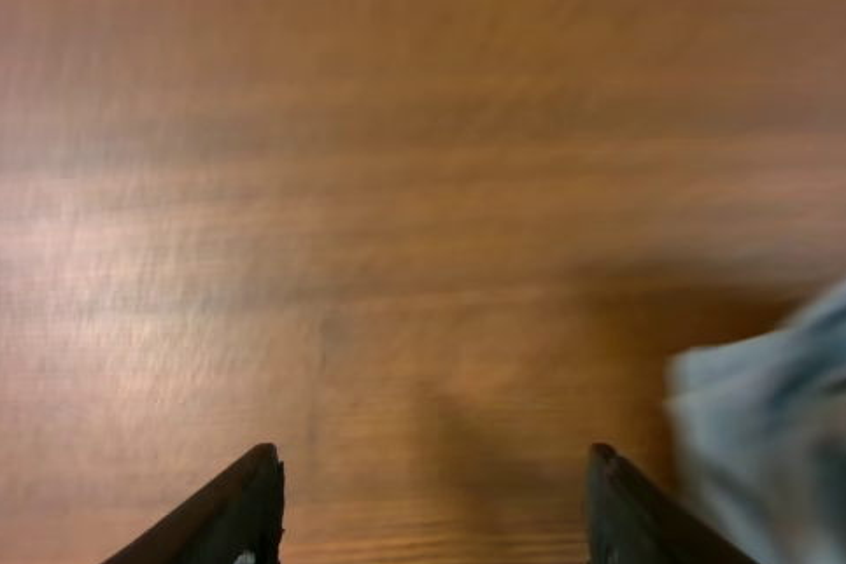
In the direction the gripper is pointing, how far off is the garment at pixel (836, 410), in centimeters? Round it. Roughly 6cm.
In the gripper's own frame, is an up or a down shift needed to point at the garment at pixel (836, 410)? Move the gripper down.
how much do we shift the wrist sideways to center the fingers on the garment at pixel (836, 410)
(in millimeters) 115mm to the right, approximately.
